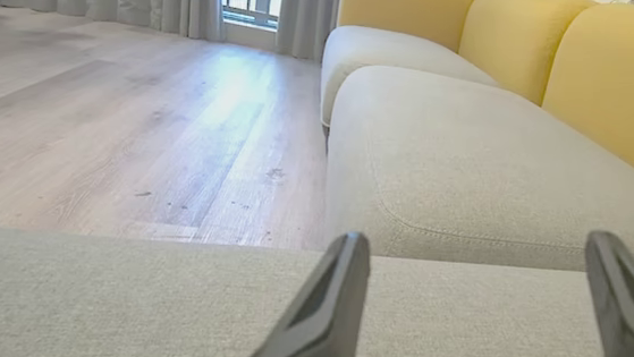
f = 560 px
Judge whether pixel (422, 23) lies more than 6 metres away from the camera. no
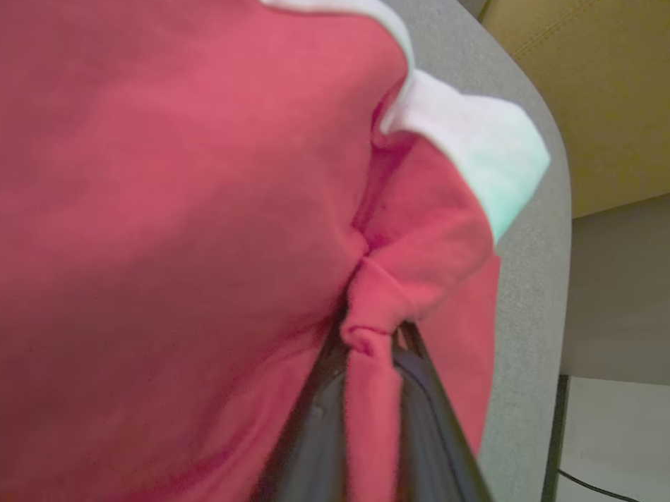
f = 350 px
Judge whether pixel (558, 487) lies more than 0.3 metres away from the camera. yes
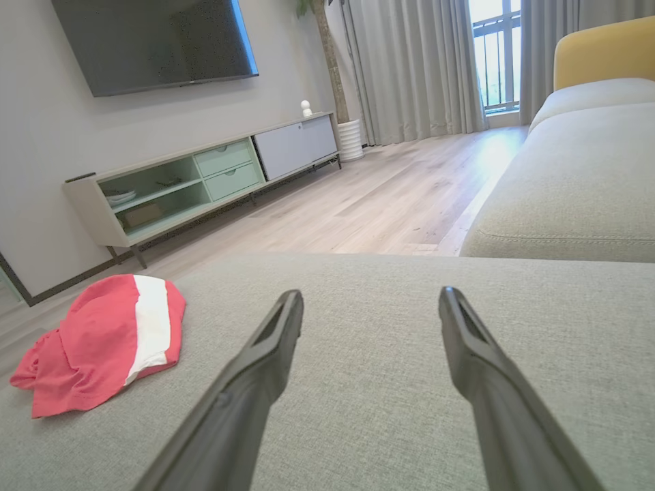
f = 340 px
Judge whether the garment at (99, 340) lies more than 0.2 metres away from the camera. yes
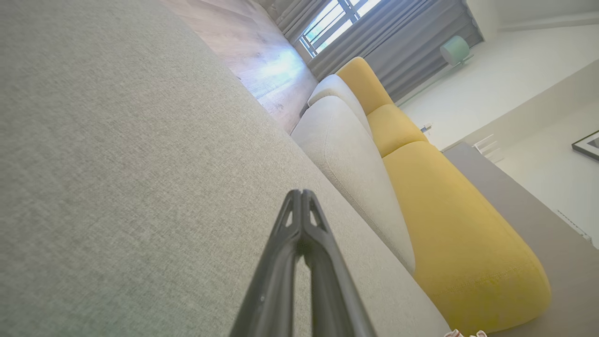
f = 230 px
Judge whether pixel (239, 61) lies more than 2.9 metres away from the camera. no
